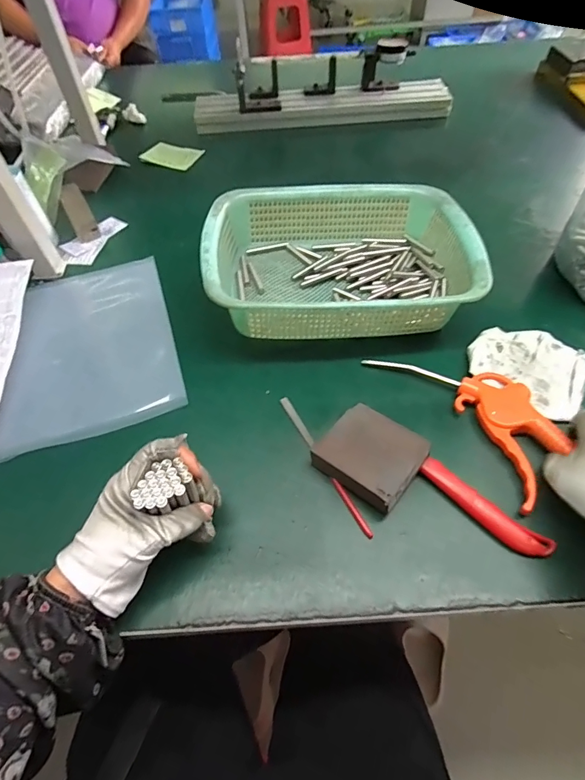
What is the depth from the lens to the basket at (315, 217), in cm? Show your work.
Opposite edges: (199, 269), (489, 256)
Real size across the view: about 33.9 cm
Apparent size = sqrt((489 - 199)^2 + (269 - 256)^2) = 290 px
Focal length: about 420 px
Distance = focal length * real size / apparent size = 420 * 33.9 / 290 = 49.1 cm
